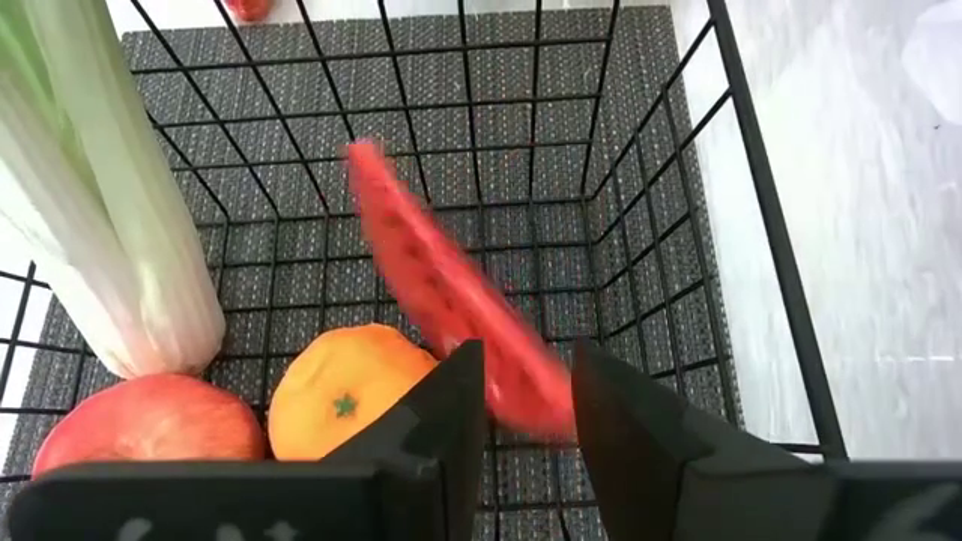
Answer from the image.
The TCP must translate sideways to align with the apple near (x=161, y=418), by 13 cm left.
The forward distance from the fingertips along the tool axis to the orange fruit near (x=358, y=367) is 7 cm.
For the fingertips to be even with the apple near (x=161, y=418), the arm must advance 6 cm.
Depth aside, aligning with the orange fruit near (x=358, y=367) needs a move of 6 cm left and 4 cm down.
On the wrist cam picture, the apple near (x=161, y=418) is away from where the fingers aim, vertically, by 6 cm down.
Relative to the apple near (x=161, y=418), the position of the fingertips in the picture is higher.
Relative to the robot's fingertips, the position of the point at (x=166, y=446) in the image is lower.
